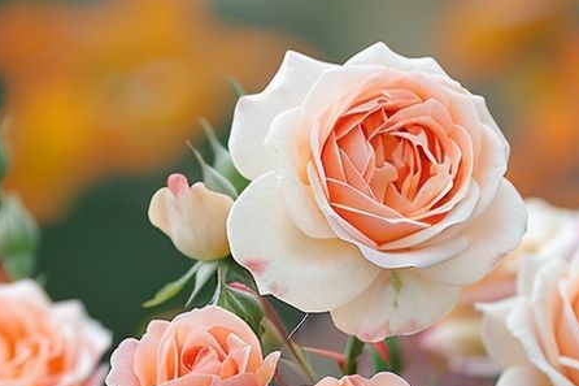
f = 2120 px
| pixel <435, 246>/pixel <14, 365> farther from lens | pixel <14, 365> |
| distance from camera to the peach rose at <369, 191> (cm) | 59.4 |
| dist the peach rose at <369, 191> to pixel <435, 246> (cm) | 2.4 |
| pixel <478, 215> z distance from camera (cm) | 59.9 |
